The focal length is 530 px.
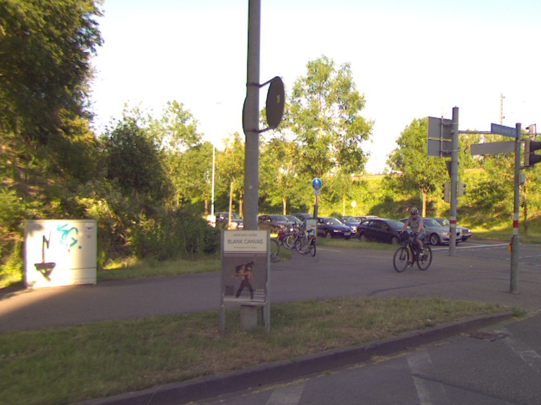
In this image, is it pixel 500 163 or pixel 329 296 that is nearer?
pixel 329 296

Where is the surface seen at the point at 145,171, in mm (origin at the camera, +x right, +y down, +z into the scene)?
(-6424, -1554, 28053)

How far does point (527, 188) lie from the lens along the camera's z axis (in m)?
48.9

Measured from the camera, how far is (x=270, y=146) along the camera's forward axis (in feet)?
100

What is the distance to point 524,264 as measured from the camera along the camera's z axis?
58.1 feet

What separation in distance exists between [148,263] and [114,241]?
2.15 meters

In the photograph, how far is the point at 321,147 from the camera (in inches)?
1025

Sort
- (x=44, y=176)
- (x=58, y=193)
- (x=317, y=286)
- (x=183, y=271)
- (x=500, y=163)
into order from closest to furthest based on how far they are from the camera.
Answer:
(x=317, y=286) → (x=183, y=271) → (x=58, y=193) → (x=44, y=176) → (x=500, y=163)

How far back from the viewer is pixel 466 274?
13223mm

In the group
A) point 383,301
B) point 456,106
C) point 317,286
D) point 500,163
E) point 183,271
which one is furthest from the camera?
point 500,163

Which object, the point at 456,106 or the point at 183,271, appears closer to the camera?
the point at 183,271

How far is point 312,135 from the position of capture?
25.9 metres

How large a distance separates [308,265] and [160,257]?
4077mm

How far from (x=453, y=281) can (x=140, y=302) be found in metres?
7.07

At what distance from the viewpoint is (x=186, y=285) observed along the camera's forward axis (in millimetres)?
9825

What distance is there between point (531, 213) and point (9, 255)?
46.3 m

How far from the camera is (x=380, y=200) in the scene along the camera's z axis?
6705 centimetres

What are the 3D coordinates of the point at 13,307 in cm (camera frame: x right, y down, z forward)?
(-346, 138, 741)

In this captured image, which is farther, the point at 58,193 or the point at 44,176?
the point at 44,176

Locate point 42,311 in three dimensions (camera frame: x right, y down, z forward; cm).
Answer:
(-300, 139, 720)

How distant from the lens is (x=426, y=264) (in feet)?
49.7

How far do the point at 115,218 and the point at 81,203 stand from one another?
4.13 feet

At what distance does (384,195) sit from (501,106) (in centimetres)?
1752
